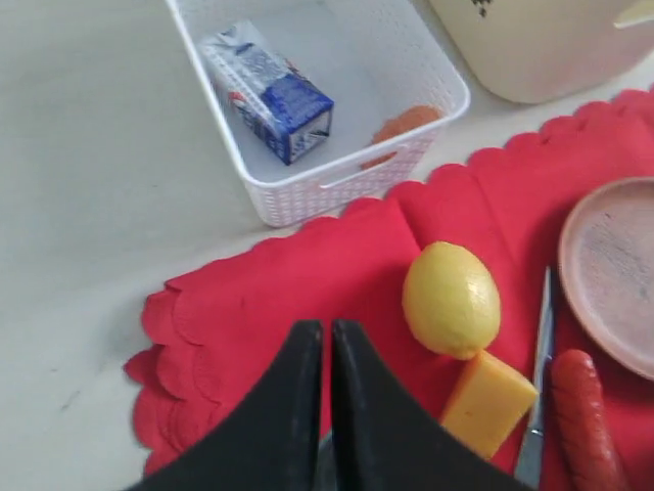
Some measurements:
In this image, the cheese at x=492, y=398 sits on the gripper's right.
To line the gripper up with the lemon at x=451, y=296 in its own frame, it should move 7.1 cm right and 7.0 cm down.
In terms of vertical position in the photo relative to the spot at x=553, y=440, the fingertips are further up.
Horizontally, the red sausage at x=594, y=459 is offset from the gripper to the right.
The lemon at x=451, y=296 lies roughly 18.5 cm from the fingertips.
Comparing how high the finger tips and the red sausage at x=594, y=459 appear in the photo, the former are higher.
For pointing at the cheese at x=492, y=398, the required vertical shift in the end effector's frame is down.
